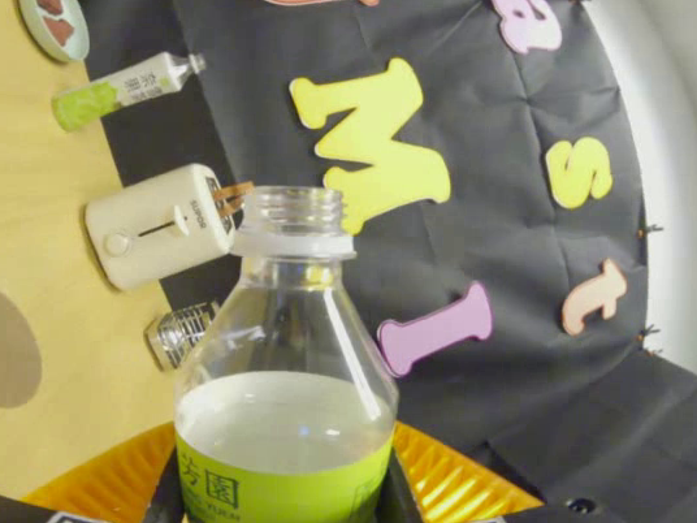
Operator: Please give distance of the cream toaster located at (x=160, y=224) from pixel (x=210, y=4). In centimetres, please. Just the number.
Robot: 54.4
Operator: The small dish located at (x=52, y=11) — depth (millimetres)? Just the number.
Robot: 371
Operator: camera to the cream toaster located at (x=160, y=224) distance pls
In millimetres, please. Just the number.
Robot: 460
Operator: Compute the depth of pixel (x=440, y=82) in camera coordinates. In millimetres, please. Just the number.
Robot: 821
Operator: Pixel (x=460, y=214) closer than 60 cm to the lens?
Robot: No.
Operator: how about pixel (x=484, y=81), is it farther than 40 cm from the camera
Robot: Yes.
